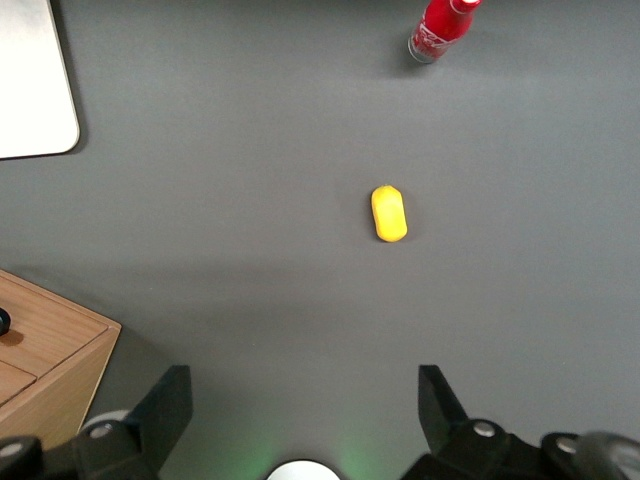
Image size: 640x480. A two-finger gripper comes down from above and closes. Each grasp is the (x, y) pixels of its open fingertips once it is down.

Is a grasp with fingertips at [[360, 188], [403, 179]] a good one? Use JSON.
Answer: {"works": false, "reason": "slips"}

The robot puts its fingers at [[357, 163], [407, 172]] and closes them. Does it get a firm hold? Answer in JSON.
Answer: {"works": false, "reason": "misses"}

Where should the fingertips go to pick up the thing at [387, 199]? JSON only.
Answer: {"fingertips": [[366, 216], [408, 207]]}

